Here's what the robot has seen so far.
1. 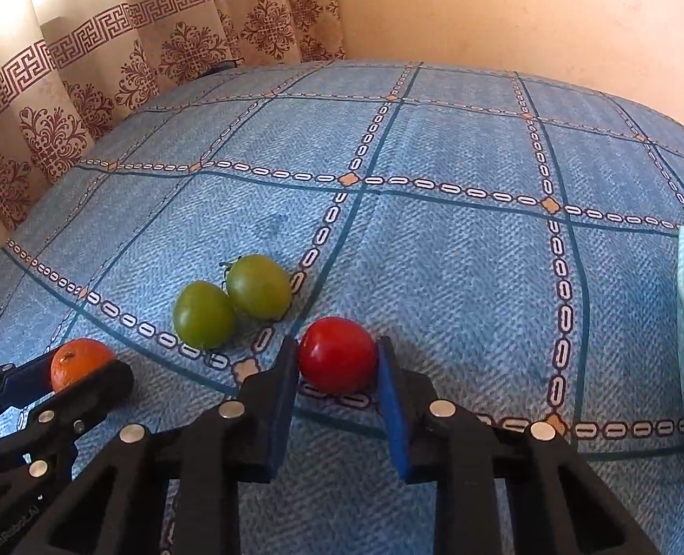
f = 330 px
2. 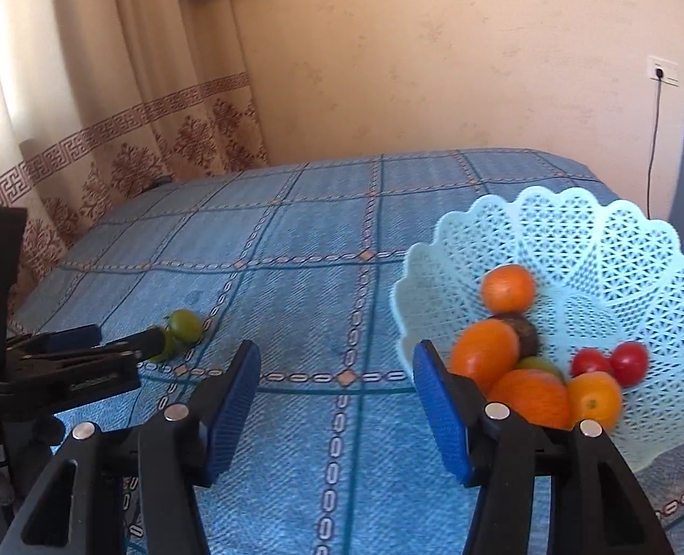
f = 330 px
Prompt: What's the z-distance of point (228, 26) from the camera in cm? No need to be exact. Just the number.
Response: 81

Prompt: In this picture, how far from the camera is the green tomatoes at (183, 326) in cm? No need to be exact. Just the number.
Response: 24

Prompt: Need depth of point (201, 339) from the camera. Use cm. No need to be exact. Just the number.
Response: 25

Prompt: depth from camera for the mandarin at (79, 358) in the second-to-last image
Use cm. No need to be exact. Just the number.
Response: 11

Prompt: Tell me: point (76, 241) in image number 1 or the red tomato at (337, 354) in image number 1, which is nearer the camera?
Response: red tomato at (337, 354) in image number 1

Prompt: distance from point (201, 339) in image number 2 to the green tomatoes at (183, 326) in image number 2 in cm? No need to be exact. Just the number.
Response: 2

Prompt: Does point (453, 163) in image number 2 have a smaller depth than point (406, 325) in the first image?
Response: nope

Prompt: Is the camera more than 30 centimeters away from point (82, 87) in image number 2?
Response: yep

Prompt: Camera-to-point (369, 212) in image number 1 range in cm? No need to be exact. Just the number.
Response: 18

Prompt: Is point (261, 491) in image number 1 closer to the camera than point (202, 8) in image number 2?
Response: yep

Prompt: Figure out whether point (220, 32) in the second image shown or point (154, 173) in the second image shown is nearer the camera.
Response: point (154, 173) in the second image shown

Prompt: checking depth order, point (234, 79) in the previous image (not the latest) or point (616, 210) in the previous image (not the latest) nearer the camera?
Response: point (616, 210) in the previous image (not the latest)

